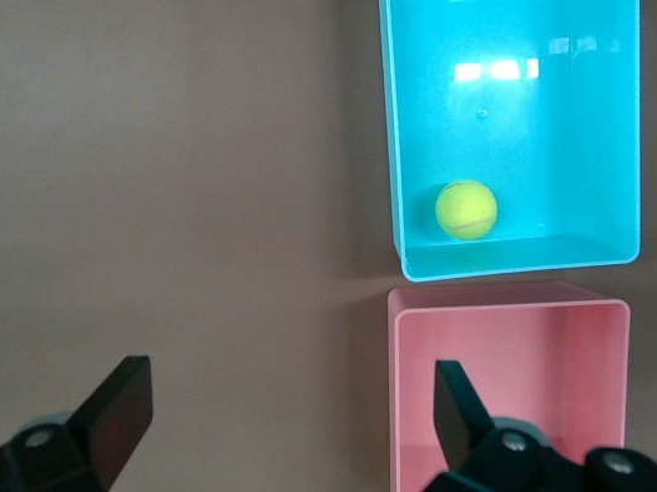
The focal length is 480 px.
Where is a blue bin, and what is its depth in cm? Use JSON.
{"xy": [509, 31], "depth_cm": 55.1}
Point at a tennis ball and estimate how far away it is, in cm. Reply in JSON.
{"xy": [465, 202], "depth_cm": 51.4}
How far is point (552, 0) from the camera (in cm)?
54.8
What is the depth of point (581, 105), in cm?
54.8
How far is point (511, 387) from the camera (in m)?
0.596
